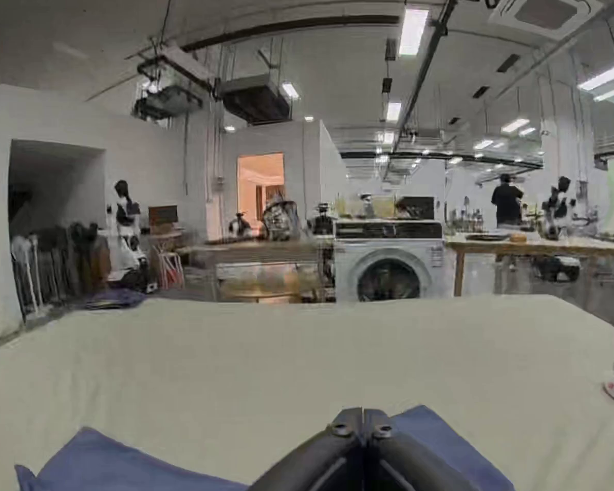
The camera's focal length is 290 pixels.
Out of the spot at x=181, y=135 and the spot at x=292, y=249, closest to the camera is the spot at x=292, y=249.
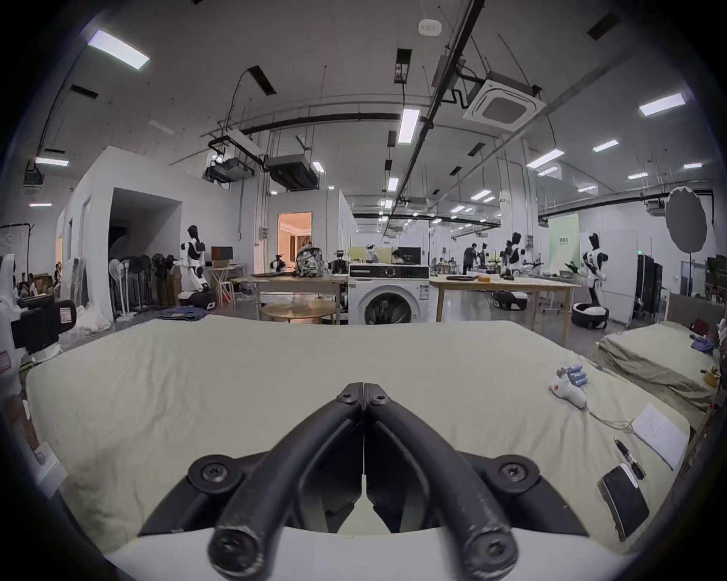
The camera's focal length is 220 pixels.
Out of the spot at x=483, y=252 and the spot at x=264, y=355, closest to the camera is the spot at x=264, y=355.
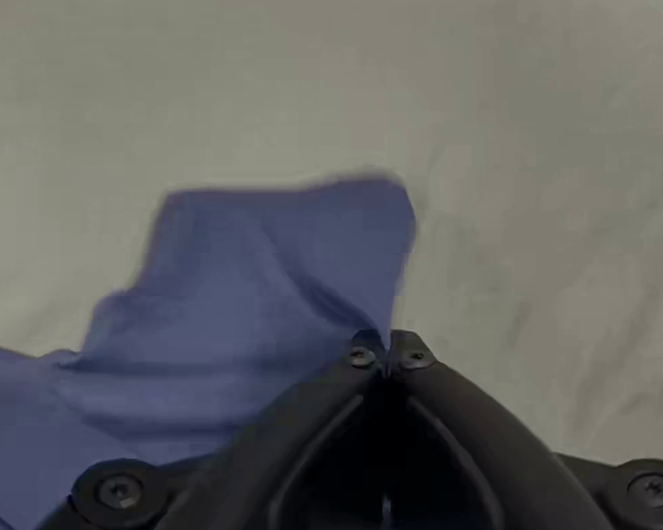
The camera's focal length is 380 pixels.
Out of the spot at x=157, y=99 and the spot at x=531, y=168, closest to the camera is the spot at x=531, y=168.
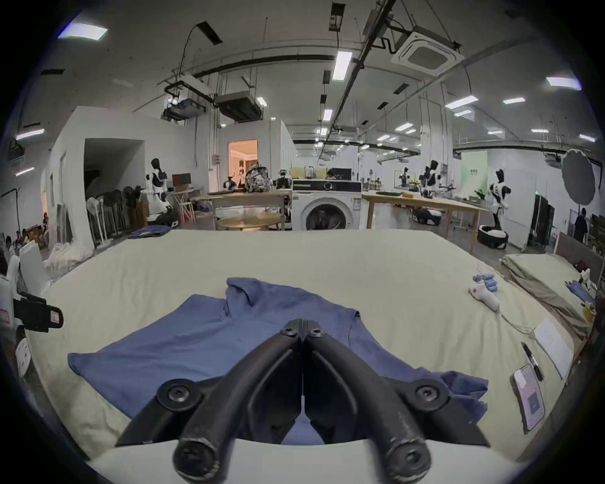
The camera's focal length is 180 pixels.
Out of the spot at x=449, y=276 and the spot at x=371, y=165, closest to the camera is the spot at x=449, y=276.
